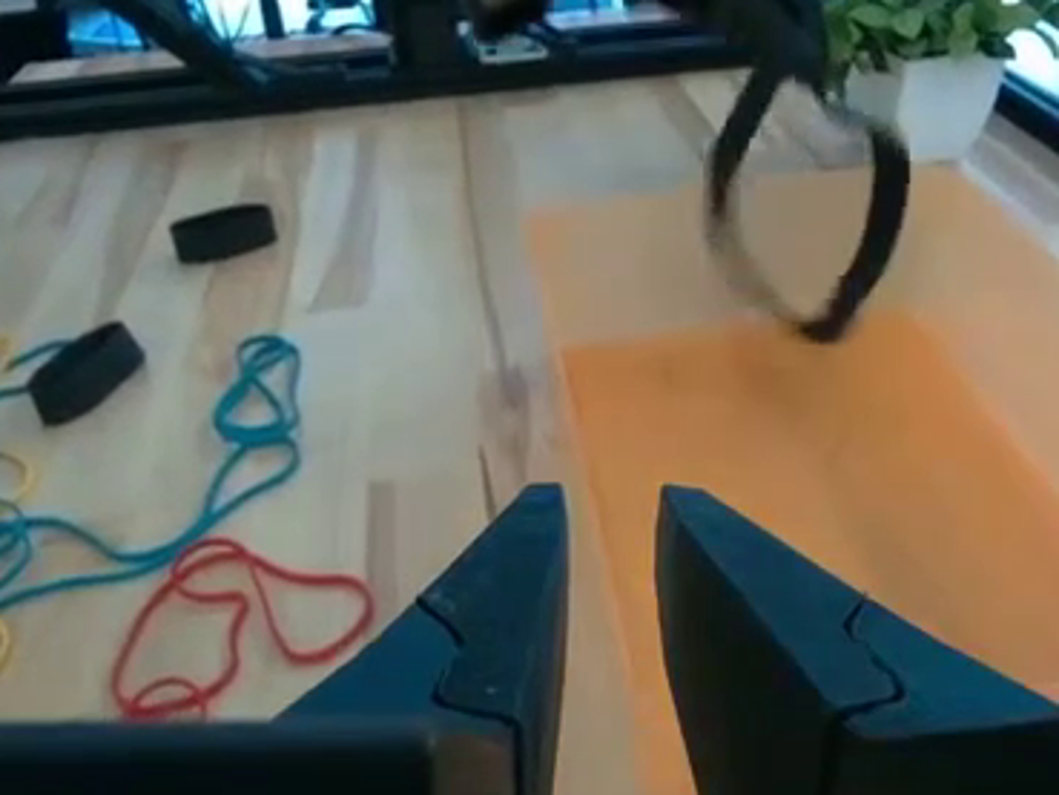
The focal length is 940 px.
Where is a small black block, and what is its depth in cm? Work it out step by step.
Pixel: (99, 360)
Edges: (37, 409), (133, 337)
Apparent span = √((133 - 37)² + (409 - 337)²) = 120 px
Physical span ≈ 5.0 cm
Distance from the camera = focal length × physical span / apparent span = 940 × 5.0 / 120 = 39.2 cm
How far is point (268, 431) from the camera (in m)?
0.383
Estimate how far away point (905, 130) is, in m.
0.529
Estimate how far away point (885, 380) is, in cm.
38.8
